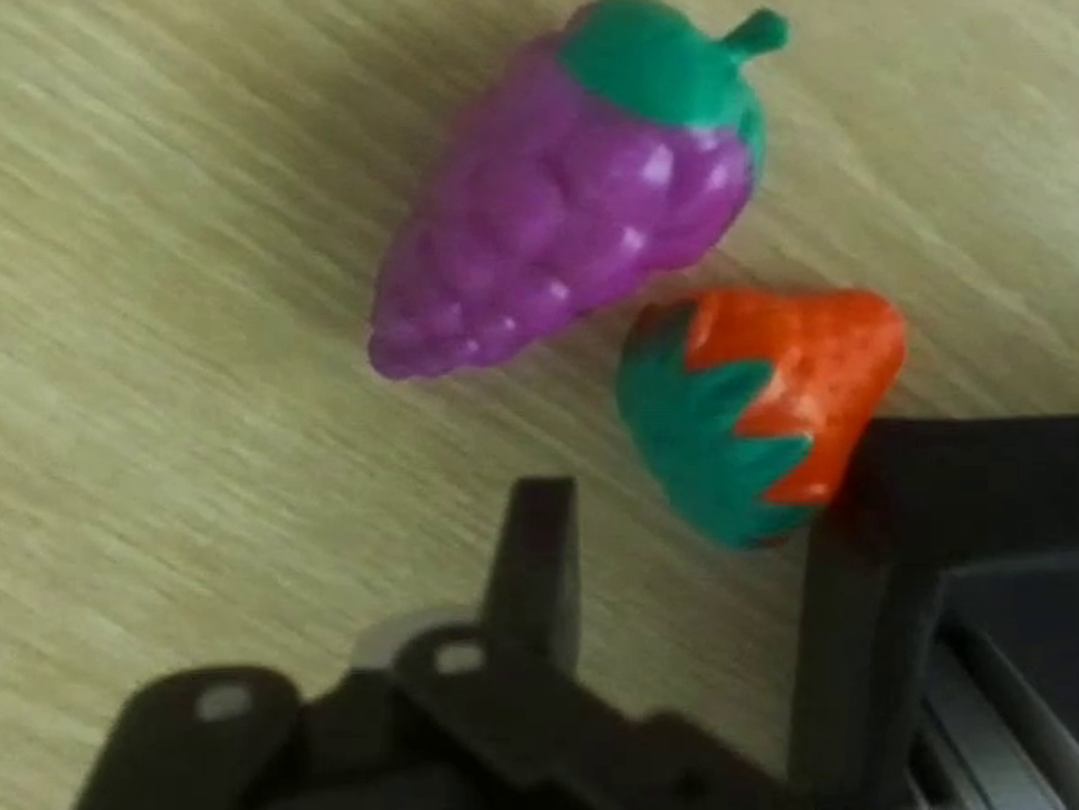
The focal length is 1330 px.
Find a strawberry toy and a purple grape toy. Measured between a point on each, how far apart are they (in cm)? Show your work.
Strawberry toy: at (790, 390), depth ≈ 20.4 cm
Purple grape toy: at (556, 189), depth ≈ 19.1 cm
Offset across the image ≈ 4.5 cm
Depth offset = 20.4 - 19.1 = 1.3 cm
Straight-line distance = √(offset across the image² + depth offset²) = √(4.5² + 1.3²) = 4.7 cm
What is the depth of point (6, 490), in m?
0.238
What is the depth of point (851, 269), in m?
0.242
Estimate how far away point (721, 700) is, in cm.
26.2
